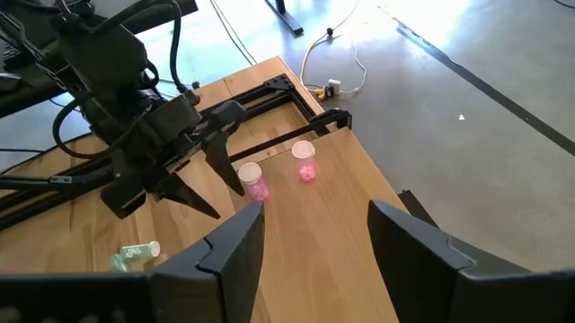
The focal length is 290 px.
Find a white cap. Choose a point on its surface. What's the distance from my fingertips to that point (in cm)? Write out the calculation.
Where the fingertips would meet: at (321, 211), depth ~ 10.9 cm
White cap: at (250, 170), depth ~ 34.3 cm
Forward = object depth - fingertip depth = 34.3 - 10.9 = 23.4 cm
Right of the fingertips ~ -6.1 cm
Down from the fingertips ~ -0.8 cm
Straight-line distance = sqrt(forward**2 + right**2 + down**2) = sqrt(23.4**2 + (-6.1)**2 + (-0.8)**2) = 24.2 cm
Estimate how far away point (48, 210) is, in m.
0.611
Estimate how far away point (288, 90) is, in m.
0.696
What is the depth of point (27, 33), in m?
0.313
